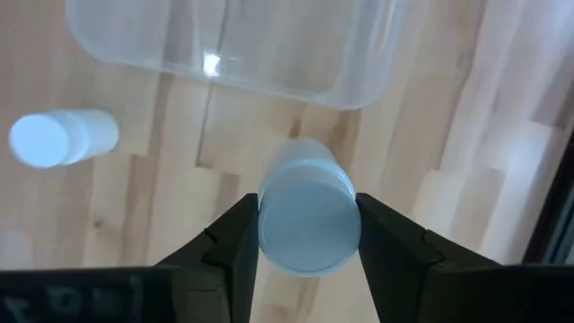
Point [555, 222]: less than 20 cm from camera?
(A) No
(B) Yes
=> A
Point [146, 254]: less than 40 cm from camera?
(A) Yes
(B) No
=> A
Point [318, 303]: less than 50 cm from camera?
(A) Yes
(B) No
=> A
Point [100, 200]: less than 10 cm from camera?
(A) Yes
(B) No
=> B
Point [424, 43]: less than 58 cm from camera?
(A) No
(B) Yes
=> B
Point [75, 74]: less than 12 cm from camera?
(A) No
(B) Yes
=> A
